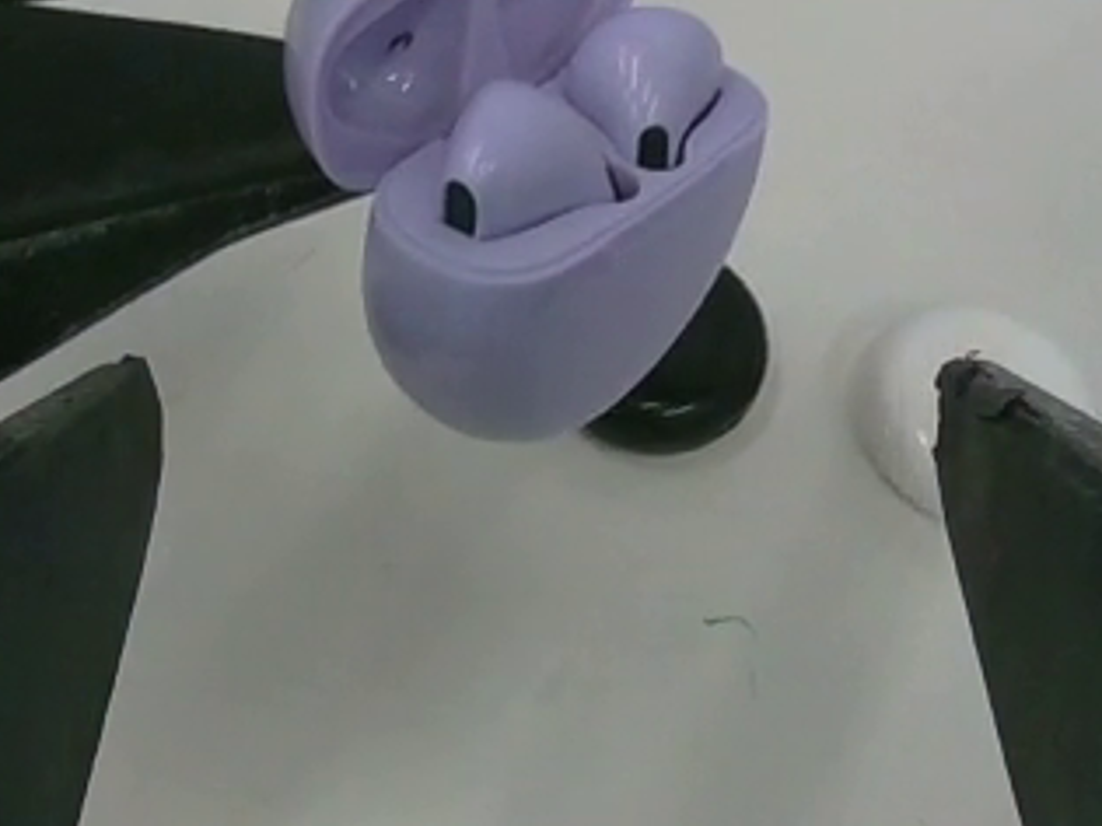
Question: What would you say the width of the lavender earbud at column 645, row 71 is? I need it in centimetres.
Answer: 1.4 centimetres

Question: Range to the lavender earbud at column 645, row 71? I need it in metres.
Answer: 0.132 metres

